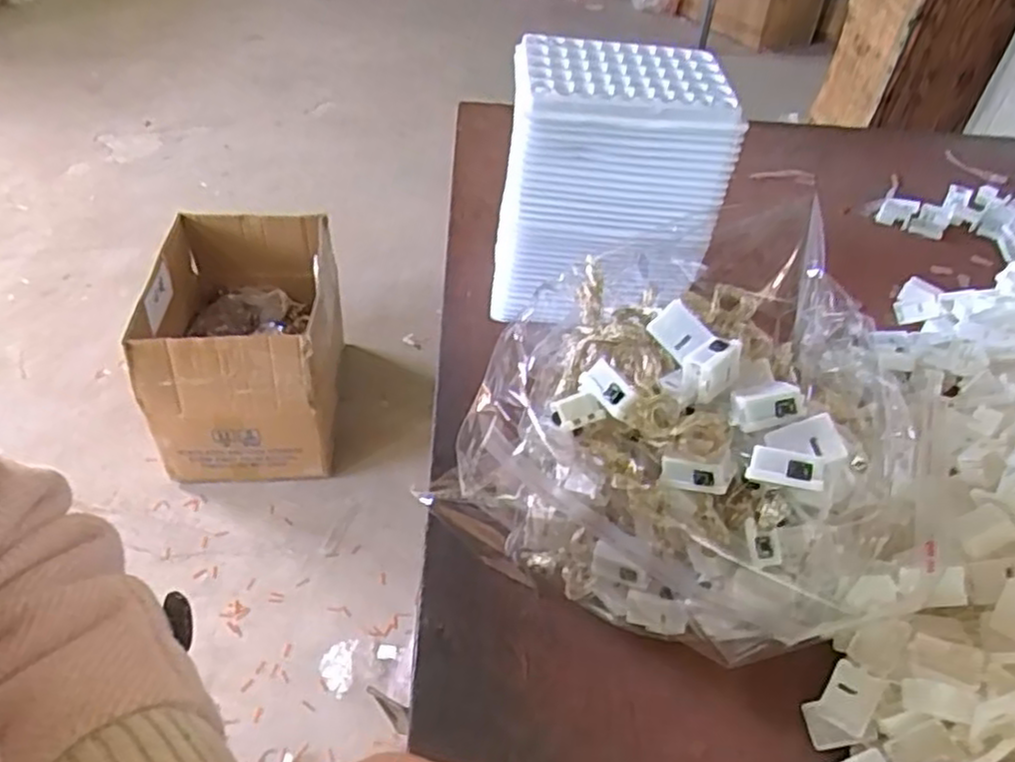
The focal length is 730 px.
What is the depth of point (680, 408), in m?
0.28
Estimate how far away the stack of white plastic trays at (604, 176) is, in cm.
47.3
